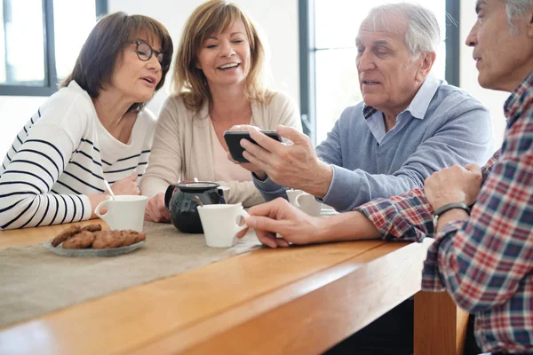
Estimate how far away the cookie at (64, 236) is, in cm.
117.9
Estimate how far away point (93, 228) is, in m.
1.23
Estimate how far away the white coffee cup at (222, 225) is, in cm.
120.6
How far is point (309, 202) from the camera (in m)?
1.49
